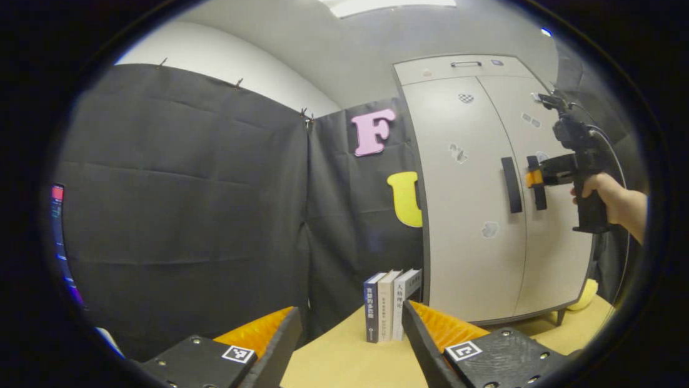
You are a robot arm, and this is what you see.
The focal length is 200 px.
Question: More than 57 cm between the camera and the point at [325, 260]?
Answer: yep

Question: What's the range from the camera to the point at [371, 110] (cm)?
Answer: 132.8

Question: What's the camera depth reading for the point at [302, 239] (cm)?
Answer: 117.6

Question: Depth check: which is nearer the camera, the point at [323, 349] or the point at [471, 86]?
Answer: point at [471, 86]

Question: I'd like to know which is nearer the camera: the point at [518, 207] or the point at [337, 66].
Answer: point at [518, 207]

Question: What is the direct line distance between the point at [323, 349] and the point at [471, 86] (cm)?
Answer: 117.0

